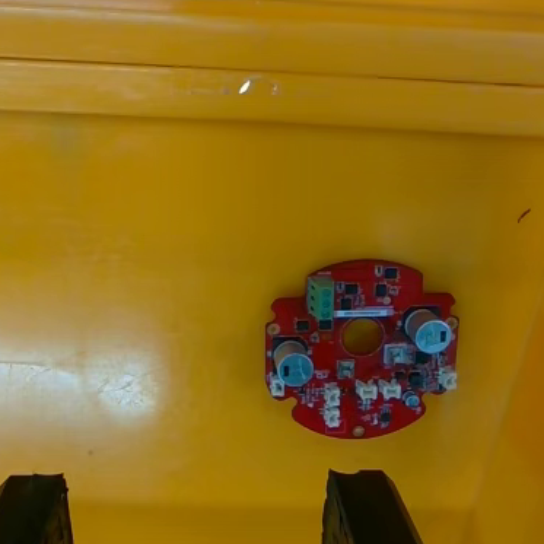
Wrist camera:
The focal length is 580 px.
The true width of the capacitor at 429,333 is 2.0 centimetres.
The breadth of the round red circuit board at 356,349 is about 9.0 centimetres.
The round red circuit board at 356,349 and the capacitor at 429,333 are 3.6 centimetres apart.
